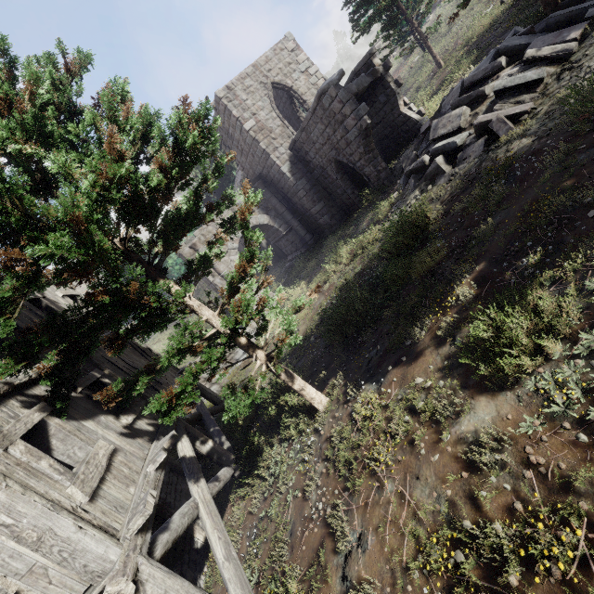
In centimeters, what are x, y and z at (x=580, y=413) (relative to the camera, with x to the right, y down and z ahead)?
(286, 117, 299)

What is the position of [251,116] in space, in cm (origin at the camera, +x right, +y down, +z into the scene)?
(-248, -995, 1638)

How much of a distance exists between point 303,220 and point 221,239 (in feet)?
45.7

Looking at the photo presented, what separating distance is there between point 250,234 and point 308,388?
383 cm

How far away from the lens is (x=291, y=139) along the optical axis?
52.6 ft

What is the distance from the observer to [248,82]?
1630 centimetres

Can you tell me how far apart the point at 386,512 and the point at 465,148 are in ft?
31.0

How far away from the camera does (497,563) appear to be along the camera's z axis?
2811 mm

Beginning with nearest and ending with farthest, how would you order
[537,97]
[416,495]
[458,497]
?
[458,497] < [416,495] < [537,97]

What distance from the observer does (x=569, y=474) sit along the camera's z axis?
9.19 ft

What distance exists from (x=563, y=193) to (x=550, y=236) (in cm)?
93

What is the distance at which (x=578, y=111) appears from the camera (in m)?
5.25

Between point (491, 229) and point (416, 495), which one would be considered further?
point (491, 229)

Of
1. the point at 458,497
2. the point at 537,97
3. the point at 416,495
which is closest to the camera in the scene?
the point at 458,497

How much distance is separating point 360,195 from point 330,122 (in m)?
4.20

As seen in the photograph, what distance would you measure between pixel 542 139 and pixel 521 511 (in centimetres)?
689

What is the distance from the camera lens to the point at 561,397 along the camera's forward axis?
3.14 meters

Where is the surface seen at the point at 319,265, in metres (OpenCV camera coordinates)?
(1.22, -1.67, 15.98)

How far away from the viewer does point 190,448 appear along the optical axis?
7289 millimetres

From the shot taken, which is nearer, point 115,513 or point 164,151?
point 115,513

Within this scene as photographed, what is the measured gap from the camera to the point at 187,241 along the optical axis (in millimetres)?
17547

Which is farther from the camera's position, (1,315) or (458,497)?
(1,315)

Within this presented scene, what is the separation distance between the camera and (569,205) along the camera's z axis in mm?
4582
